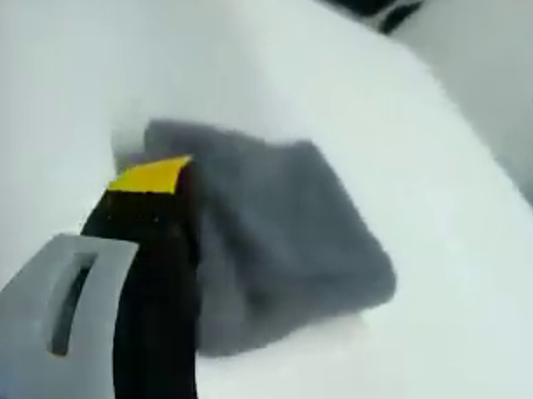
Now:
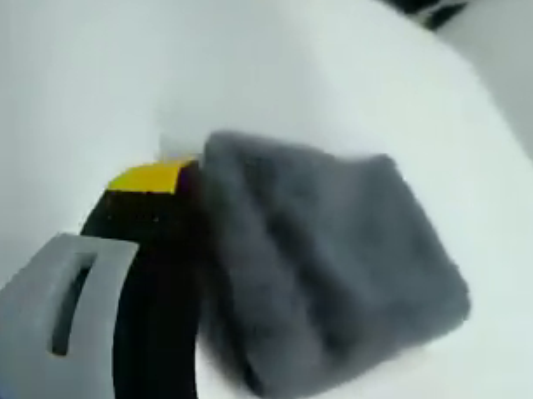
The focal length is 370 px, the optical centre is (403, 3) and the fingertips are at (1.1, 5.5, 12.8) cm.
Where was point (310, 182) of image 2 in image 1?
[235, 161]
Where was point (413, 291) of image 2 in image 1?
[337, 262]
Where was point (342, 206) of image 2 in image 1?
[265, 183]
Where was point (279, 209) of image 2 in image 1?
[208, 184]
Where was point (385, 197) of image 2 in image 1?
[308, 177]
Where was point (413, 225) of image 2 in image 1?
[335, 202]
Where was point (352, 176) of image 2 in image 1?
[278, 158]
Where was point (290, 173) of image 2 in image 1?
[213, 153]
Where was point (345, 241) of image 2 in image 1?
[268, 213]
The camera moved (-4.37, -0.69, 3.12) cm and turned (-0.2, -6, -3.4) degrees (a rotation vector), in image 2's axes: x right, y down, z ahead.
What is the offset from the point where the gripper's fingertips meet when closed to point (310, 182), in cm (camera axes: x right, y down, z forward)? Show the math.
In image 1: (235, 161)
Lens distortion: too large to triangulate
Depth by eye ~ 20.8 cm
Right of the camera ~ -5.8 cm
Down from the camera ~ 11.2 cm
Offset = (right, down, depth) - fingertips = (-5.8, 11.2, 20.8) - (1.1, 5.5, 12.8) = (-6.9, 5.7, 8.0) cm
Between the fingers? no
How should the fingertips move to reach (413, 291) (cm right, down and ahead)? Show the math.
In image 1: (337, 262)
Lens distortion: too large to triangulate
Depth by eye ~ 19.0 cm
Right of the camera ~ 0.7 cm
Down from the camera ~ 19.1 cm
Offset = (right, down, depth) - fingertips = (0.7, 19.1, 19.0) - (1.1, 5.5, 12.8) = (-0.4, 13.6, 6.2) cm
Between the fingers? no
